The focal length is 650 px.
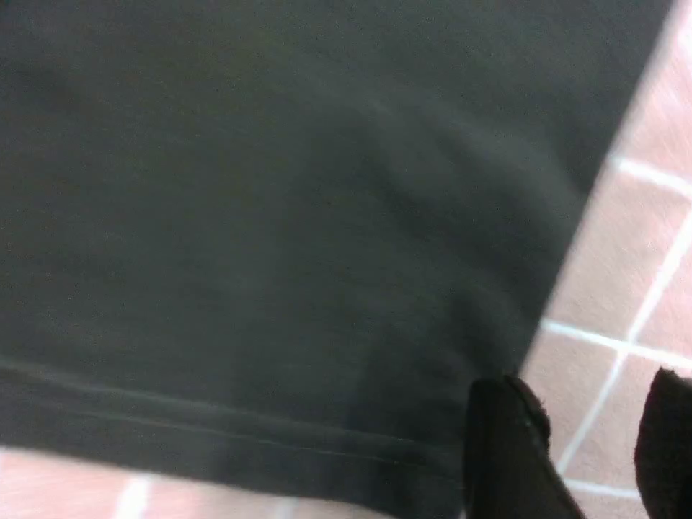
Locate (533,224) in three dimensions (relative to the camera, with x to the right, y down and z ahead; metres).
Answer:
(0.050, -0.009, 0.175)

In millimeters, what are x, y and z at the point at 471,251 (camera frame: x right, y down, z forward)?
(33, -2, 174)

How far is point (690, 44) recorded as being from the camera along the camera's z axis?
6.66 inches

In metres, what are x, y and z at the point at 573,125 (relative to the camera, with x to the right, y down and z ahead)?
(0.058, -0.034, 0.168)

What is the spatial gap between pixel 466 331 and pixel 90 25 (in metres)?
0.120

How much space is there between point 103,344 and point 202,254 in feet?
0.111

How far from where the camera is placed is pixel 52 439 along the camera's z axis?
167 mm

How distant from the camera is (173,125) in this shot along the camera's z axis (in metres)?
0.150

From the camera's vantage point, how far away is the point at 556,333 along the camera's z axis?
0.621 feet

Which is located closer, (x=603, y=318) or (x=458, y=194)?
(x=458, y=194)

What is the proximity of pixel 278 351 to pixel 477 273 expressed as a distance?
57 millimetres

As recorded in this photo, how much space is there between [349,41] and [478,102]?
0.115ft

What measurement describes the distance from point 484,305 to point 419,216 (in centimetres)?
3.3

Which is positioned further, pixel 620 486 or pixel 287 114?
pixel 620 486

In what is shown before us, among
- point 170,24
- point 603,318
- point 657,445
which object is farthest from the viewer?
point 603,318

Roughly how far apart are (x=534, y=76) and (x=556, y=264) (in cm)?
5.2

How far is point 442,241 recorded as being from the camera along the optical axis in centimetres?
17.1

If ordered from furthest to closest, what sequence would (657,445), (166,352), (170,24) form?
1. (166,352)
2. (170,24)
3. (657,445)

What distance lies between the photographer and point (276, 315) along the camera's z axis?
16.8 cm

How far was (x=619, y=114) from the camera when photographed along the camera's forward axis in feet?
0.560

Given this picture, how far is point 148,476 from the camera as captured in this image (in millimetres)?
176

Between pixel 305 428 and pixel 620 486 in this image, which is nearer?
pixel 305 428

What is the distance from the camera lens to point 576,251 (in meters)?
0.182
